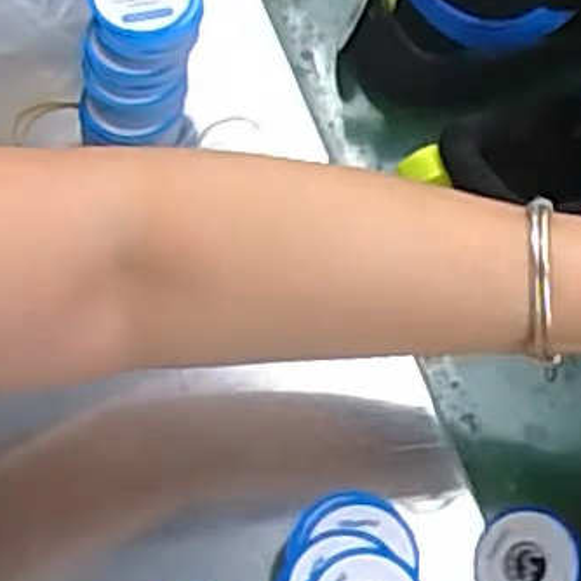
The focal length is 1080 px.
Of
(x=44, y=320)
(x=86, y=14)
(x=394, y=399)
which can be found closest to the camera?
(x=44, y=320)

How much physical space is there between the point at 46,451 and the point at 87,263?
0.295 meters

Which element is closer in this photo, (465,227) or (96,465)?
(465,227)

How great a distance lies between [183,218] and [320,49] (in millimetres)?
273

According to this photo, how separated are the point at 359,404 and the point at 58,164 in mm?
285

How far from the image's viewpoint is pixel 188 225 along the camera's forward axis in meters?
0.361

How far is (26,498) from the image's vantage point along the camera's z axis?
614mm

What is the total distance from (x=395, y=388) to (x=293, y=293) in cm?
23.1

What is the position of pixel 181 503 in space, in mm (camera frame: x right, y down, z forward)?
(-60, 119, 611)

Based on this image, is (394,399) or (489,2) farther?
(394,399)

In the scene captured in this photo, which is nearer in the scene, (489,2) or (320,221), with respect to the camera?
(320,221)

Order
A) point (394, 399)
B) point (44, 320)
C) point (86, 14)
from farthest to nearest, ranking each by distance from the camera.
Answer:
1. point (394, 399)
2. point (86, 14)
3. point (44, 320)

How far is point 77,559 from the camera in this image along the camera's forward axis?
61.0 cm

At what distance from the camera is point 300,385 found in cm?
59.8

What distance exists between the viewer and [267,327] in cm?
37.9

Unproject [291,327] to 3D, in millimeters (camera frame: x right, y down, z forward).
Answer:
(0, 13, 379)

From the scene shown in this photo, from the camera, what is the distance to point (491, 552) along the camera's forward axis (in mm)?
472

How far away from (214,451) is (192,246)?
27.0 centimetres

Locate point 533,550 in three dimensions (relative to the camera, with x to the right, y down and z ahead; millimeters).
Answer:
(104, 112, 463)

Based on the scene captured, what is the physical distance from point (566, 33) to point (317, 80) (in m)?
0.140

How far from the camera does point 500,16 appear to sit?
0.530 metres

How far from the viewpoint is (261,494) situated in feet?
1.986

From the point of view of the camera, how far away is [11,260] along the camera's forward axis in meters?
0.337
